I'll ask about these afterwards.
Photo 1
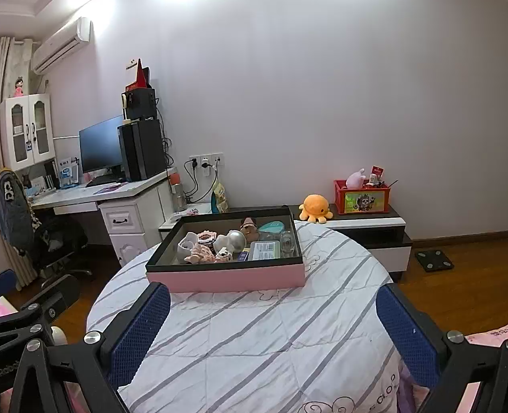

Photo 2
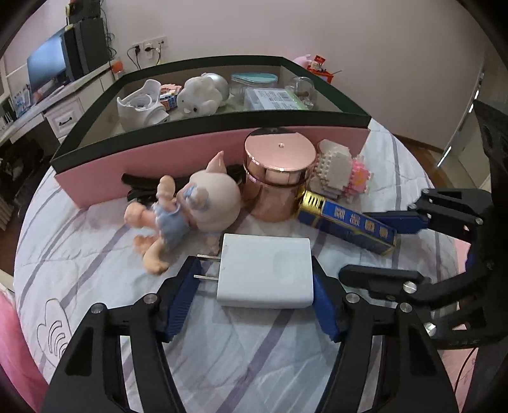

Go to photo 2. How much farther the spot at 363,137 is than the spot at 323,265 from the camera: 3 centimetres.
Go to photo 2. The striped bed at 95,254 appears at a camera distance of 11 centimetres.
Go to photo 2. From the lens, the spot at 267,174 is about 11 centimetres away.
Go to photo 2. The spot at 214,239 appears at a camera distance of 12 centimetres.
